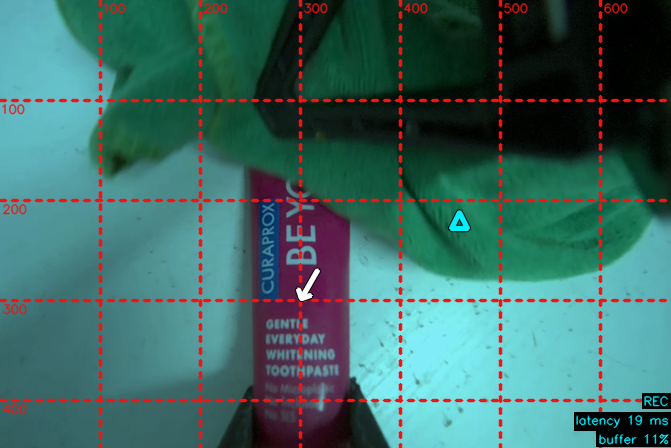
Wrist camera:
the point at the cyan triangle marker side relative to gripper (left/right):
right
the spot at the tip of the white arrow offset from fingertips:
right 0.1 centimeters / up 3.6 centimeters / forward 0.5 centimeters
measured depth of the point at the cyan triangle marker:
8.0 centimeters
